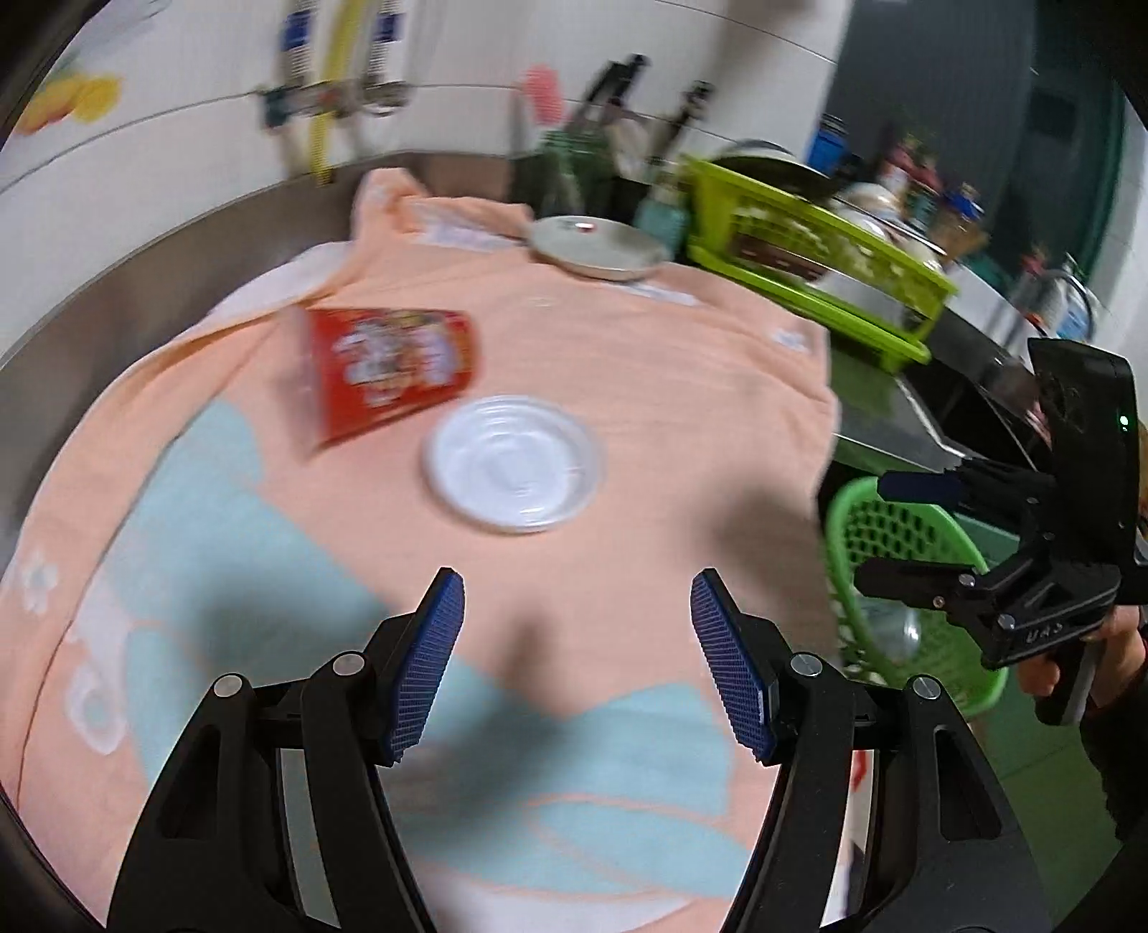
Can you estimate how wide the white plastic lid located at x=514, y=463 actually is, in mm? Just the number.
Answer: 95
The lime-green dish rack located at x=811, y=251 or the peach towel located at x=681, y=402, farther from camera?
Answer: lime-green dish rack
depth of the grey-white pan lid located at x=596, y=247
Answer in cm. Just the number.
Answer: 54.6
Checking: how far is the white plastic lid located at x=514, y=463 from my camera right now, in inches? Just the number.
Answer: 9.8
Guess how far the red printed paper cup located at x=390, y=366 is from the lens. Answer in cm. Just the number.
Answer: 21.8
